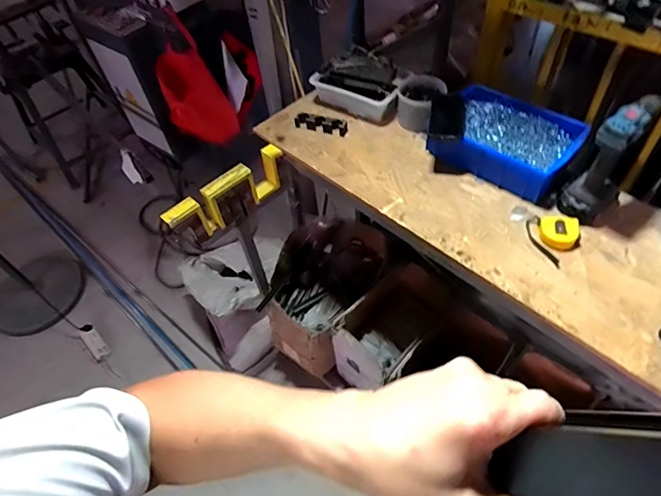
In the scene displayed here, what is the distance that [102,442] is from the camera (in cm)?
31.2

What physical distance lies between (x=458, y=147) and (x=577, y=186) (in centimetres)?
25.1

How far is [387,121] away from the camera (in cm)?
113.2

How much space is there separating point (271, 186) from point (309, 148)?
5.89 inches

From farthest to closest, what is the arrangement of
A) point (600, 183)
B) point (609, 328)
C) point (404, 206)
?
point (404, 206) → point (600, 183) → point (609, 328)

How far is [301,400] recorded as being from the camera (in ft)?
1.044

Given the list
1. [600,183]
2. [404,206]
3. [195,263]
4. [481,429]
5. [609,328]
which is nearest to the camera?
[481,429]

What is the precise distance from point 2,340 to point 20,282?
0.939ft

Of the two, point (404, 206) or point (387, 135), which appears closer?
point (404, 206)

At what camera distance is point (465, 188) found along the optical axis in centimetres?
97.0

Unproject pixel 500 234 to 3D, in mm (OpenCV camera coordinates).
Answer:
(339, -28, 877)

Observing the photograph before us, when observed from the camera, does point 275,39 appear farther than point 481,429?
Yes

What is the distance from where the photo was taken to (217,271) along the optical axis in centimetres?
179.8

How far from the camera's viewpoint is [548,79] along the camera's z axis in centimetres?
114.7

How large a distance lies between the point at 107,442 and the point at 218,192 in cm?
82.8

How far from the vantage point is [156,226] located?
2.420 metres

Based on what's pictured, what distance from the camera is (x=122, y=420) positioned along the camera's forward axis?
13.20 inches

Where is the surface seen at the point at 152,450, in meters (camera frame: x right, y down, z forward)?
(-0.139, 0.158, 0.344)

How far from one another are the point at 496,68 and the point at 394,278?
653mm

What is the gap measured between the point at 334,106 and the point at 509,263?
627 millimetres

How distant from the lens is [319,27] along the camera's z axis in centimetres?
175.6

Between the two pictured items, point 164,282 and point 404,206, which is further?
point 164,282

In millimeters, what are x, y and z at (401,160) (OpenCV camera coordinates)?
(168, -209, 1050)
